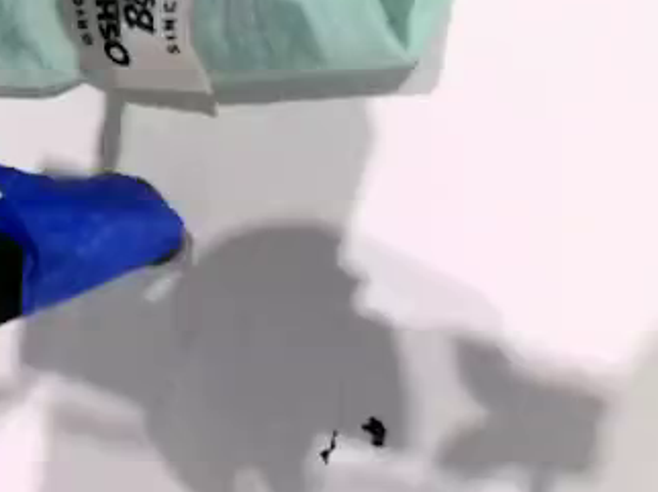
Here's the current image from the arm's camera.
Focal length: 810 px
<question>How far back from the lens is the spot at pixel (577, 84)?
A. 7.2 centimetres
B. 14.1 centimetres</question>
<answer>A. 7.2 centimetres</answer>
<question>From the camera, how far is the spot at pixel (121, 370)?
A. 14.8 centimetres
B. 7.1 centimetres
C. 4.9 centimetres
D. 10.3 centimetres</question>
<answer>D. 10.3 centimetres</answer>
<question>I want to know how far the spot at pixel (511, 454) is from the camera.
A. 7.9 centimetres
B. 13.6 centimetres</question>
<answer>A. 7.9 centimetres</answer>
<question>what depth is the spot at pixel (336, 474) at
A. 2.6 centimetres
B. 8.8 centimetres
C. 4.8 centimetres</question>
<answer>B. 8.8 centimetres</answer>
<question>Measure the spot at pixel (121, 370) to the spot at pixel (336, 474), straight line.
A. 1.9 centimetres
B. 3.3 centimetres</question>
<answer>B. 3.3 centimetres</answer>
